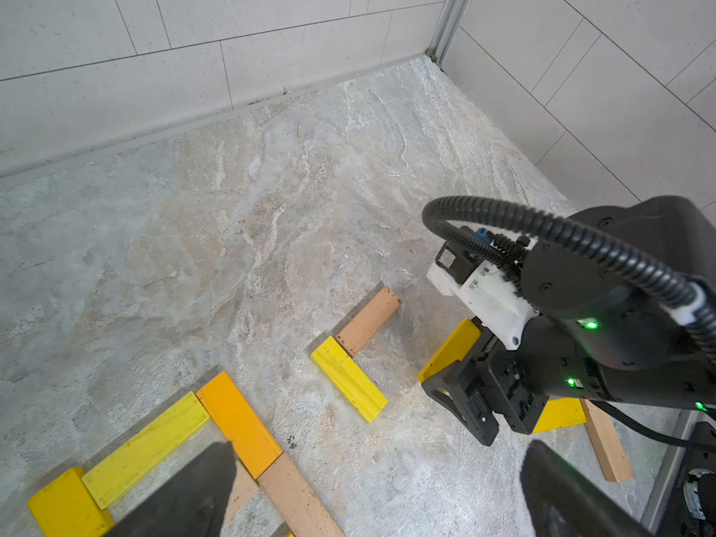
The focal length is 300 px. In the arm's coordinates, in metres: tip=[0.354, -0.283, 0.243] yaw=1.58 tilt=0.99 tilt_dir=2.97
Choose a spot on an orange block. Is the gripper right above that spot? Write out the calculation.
Orange block: pixel (256, 447)
Spot straight below the gripper: (315, 453)
Error right in the image ≈ -0.053 m
Error up in the image ≈ 0.004 m
Image right, in the arm's axes = (cos(yaw), sin(yaw)) = (cos(1.58), sin(1.58)) = (-0.009, 1.000)
Image up, in the arm's axes = (-sin(yaw), cos(yaw)) = (-1.000, -0.009)
Move = error right × image right + error up × image up = -0.053 × (-0.009, 1.000) + 0.004 × (-1.000, -0.009) = (-0.004, -0.053) m
New position = tip + move = (0.354, -0.283) + (-0.004, -0.053) = (0.350, -0.336) m
Length of the move = √((-0.004)² + (-0.053)²) = 0.053 m
Lined up (within 0.02 m)? 0.053 ≥ 0.02, so no
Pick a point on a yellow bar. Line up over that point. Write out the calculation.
Yellow bar: pixel (364, 396)
Spot straight below the gripper: (315, 453)
Error right in the image ≈ 0.044 m
Error up in the image ≈ 0.048 m
Image right, in the arm's axes = (cos(yaw), sin(yaw)) = (cos(1.58), sin(1.58)) = (-0.009, 1.000)
Image up, in the arm's axes = (-sin(yaw), cos(yaw)) = (-1.000, -0.009)
Move = error right × image right + error up × image up = 0.044 × (-0.009, 1.000) + 0.048 × (-1.000, -0.009) = (-0.048, 0.044) m
New position = tip + move = (0.354, -0.283) + (-0.048, 0.044) = (0.306, -0.239) m
Length of the move = √((-0.048)² + 0.044²) = 0.065 m
Already lined up (within 0.02 m)? 0.065 ≥ 0.02, so no
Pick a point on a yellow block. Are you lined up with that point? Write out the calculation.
Yellow block: pixel (126, 466)
Spot straight below the gripper: (315, 453)
Error right in the image ≈ -0.149 m
Error up in the image ≈ -0.008 m
Image right, in the arm's axes = (cos(yaw), sin(yaw)) = (cos(1.58), sin(1.58)) = (-0.009, 1.000)
Image up, in the arm's axes = (-sin(yaw), cos(yaw)) = (-1.000, -0.009)
Move = error right × image right + error up × image up = -0.149 × (-0.009, 1.000) + (-0.008) × (-1.000, -0.009) = (0.009, -0.149) m
New position = tip + move = (0.354, -0.283) + (0.009, -0.149) = (0.363, -0.432) m
Length of the move = √(0.009² + (-0.149)²) = 0.149 m
Lined up (within 0.02 m)? 0.149 ≥ 0.02, so no
